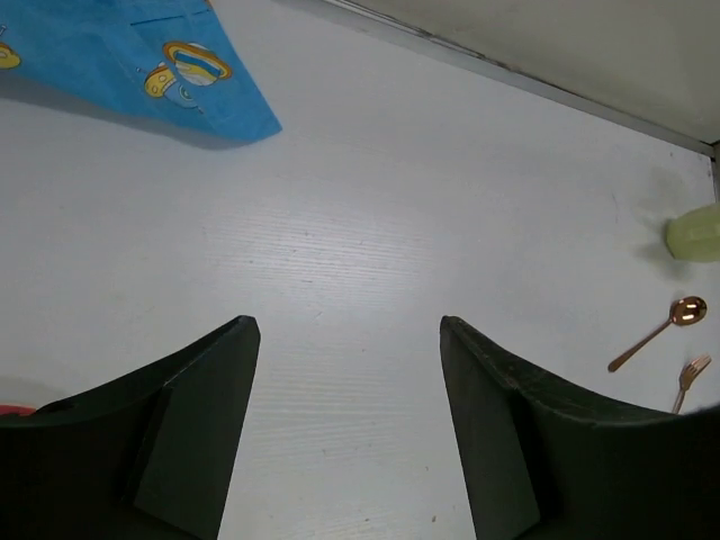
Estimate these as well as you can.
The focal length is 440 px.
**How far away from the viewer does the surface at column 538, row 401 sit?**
Approximately 7.6 cm.

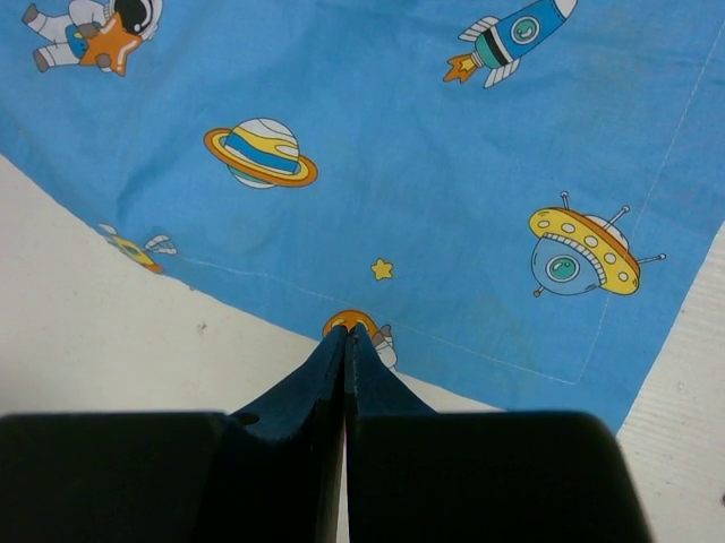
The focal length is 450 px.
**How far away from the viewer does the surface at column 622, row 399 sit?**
Approximately 21.6 cm.

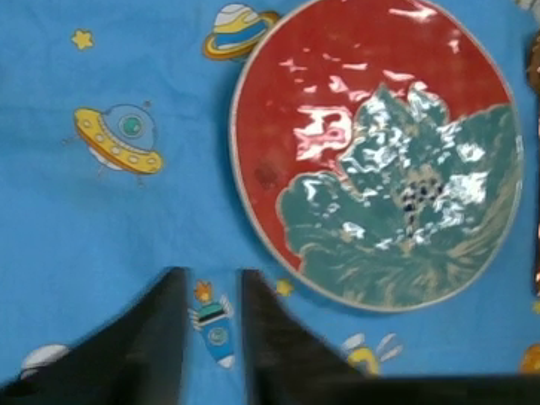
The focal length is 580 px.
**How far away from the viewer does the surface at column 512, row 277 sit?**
Approximately 43.8 cm.

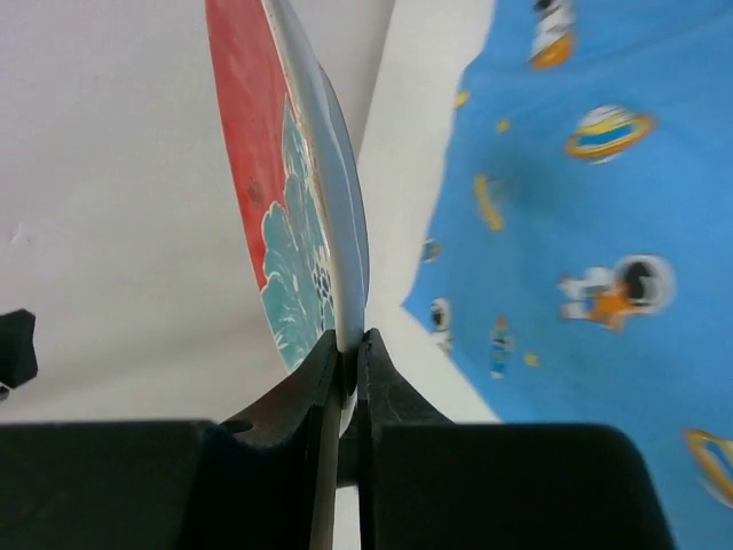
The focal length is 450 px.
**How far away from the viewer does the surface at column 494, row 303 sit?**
Approximately 39.6 cm.

